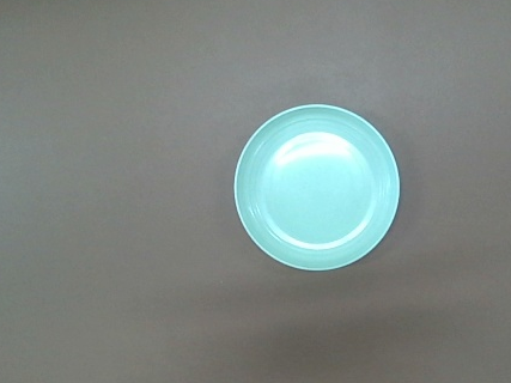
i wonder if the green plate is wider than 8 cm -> Yes.
